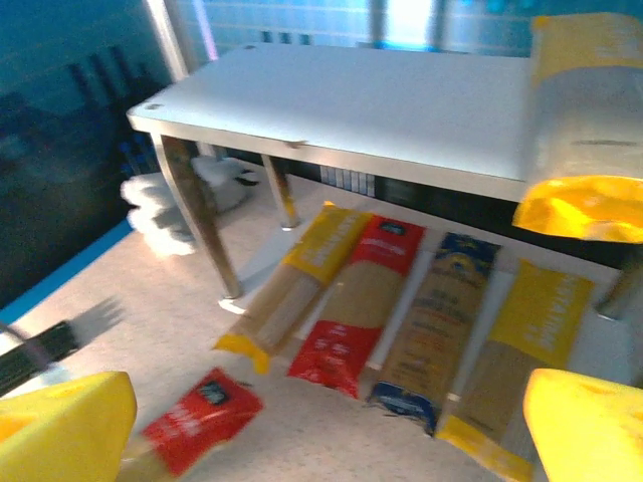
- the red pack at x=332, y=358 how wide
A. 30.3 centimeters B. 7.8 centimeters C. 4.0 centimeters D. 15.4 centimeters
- B
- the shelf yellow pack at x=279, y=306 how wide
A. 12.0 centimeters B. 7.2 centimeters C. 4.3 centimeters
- B
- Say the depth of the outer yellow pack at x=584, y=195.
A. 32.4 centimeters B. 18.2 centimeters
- B
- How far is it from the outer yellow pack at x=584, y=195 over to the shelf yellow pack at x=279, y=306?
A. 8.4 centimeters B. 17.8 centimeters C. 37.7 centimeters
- C
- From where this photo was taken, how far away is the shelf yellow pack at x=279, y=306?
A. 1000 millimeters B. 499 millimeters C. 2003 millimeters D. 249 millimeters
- B
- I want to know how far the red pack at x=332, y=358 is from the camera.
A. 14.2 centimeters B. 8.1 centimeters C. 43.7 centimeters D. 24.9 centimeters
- C
